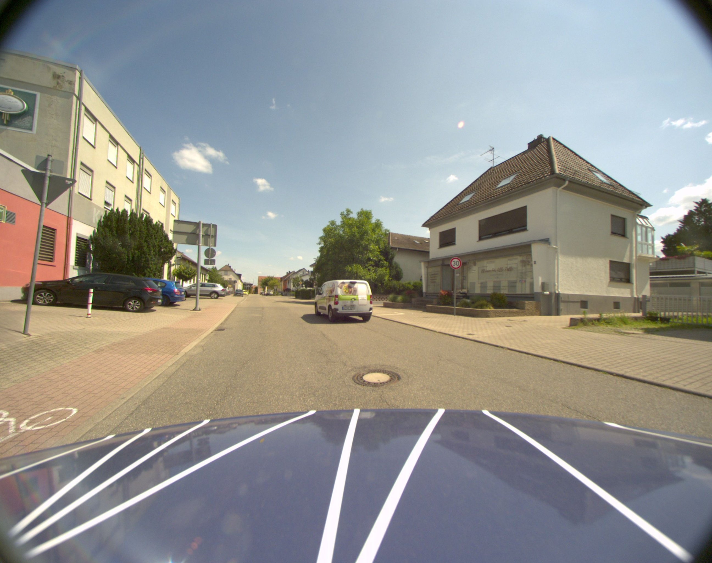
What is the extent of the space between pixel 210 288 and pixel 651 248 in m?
37.0

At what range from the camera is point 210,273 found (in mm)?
56979

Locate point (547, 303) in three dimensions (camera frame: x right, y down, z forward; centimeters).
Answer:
(1007, 100, 1328)

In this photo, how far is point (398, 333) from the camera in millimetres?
8830

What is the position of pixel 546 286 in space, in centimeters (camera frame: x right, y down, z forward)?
(994, 12, 1311)

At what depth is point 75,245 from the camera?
1269cm

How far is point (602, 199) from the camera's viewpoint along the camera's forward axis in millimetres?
15055

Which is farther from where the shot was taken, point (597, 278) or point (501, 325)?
point (597, 278)

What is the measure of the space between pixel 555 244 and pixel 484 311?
19.3 ft

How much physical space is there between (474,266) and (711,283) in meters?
24.2

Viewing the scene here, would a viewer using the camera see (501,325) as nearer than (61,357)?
No

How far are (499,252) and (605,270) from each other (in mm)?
6411

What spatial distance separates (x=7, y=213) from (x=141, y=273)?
5638 millimetres

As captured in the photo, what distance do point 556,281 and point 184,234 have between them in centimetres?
1995

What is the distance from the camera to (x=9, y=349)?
4814mm

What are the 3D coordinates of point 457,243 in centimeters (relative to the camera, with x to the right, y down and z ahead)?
(789, -323, 1963)

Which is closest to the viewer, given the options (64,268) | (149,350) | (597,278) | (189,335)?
(149,350)

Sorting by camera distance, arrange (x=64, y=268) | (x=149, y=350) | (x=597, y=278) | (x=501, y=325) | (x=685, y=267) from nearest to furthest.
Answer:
(x=149, y=350)
(x=501, y=325)
(x=64, y=268)
(x=597, y=278)
(x=685, y=267)

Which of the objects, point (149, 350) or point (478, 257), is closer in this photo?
point (149, 350)

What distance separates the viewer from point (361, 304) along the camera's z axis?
10.4 metres

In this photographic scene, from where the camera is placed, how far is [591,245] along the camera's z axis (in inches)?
582

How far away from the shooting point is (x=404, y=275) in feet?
96.4

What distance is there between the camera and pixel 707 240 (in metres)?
48.5
